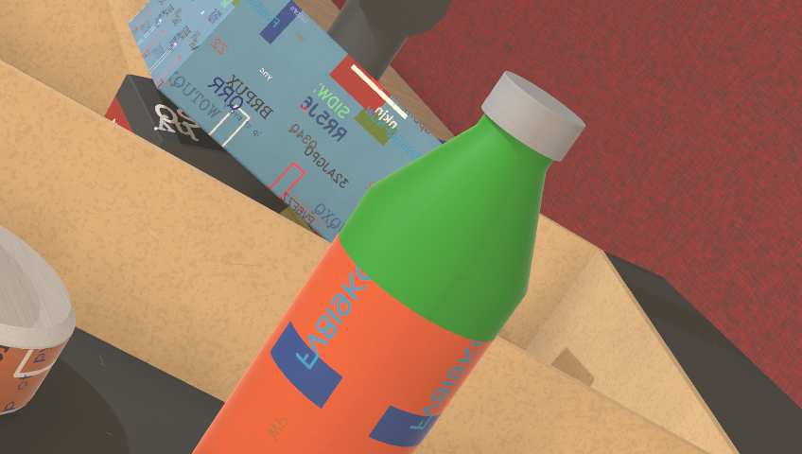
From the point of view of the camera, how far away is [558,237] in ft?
2.93

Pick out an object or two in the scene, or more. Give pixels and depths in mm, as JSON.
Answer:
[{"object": "bottle", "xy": [406, 292], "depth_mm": 479}]

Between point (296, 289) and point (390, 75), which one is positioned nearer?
point (296, 289)

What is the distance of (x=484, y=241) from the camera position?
1.574 feet

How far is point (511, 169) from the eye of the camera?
48.3cm

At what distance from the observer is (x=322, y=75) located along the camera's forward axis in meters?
0.62

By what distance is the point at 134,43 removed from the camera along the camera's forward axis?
82.0 centimetres

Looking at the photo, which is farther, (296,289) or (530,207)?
(296,289)

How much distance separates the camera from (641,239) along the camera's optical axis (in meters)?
4.11

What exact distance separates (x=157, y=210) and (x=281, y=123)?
6.4cm

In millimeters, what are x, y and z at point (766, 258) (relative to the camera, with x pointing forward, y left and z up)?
(3769, -861, -75)

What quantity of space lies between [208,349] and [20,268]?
0.10 metres

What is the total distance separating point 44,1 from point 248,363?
0.28 metres

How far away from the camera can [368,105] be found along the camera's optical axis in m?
0.62

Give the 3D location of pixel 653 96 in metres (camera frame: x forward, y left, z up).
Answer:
(4.270, -0.675, 0.349)

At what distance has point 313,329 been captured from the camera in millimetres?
492

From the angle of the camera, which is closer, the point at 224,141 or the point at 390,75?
the point at 224,141

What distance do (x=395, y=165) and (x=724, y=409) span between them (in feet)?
1.74
